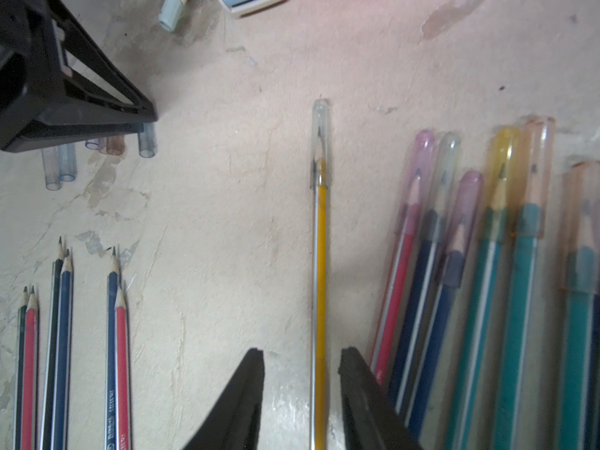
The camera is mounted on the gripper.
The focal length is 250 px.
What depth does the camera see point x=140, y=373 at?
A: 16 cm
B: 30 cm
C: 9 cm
A
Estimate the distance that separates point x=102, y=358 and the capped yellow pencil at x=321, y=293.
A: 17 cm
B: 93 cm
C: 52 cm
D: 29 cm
A
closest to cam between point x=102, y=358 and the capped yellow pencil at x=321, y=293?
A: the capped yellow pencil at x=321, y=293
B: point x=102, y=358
A
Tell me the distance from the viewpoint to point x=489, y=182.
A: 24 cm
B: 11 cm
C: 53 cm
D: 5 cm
B
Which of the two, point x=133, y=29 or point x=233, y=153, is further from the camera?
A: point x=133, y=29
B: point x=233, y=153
A
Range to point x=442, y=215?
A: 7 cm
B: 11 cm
B
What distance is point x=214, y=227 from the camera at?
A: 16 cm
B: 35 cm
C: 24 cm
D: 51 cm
A
